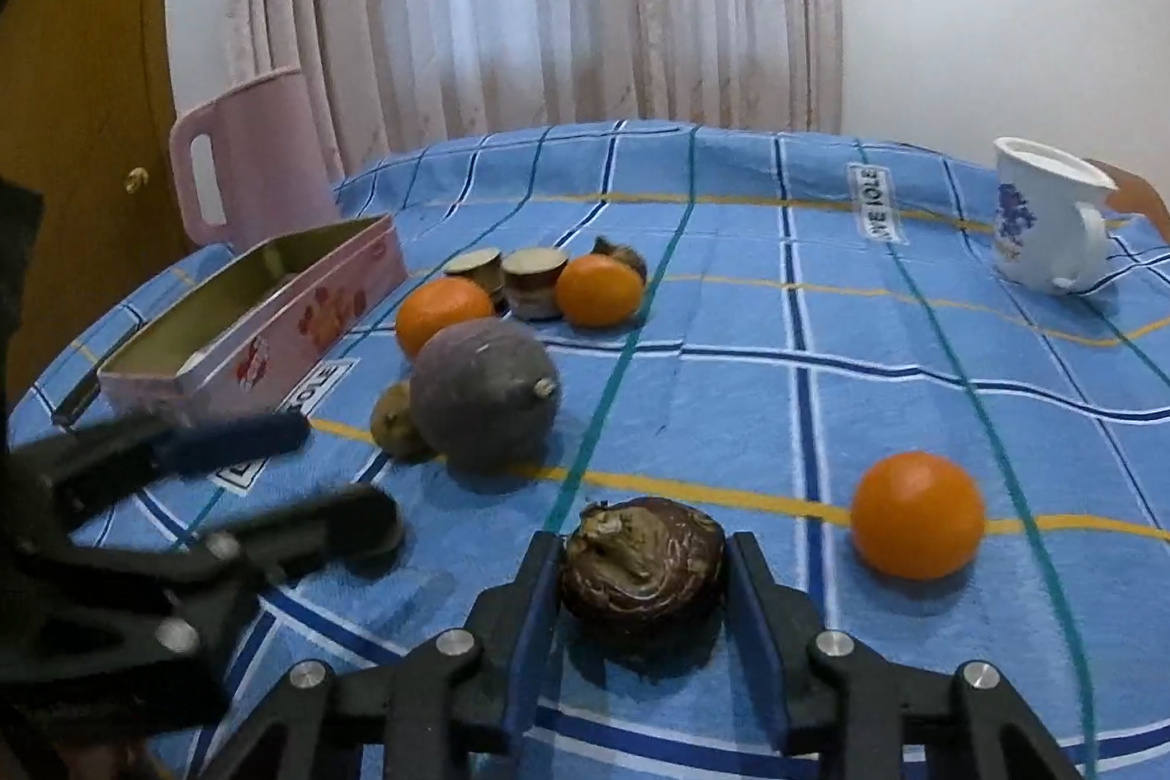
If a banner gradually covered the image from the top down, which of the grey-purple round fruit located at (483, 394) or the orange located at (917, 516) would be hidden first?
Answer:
The grey-purple round fruit
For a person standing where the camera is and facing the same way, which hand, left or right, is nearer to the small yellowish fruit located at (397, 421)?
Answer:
Left
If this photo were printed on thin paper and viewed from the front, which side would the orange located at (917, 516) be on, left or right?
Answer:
Right
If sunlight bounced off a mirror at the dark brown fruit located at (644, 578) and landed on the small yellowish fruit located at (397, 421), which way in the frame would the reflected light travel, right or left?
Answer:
Left
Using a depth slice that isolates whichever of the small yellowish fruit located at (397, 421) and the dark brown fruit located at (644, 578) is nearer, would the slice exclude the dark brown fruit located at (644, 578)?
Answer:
No
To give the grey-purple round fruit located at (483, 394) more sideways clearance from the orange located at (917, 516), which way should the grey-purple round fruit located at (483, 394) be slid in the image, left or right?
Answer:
Left
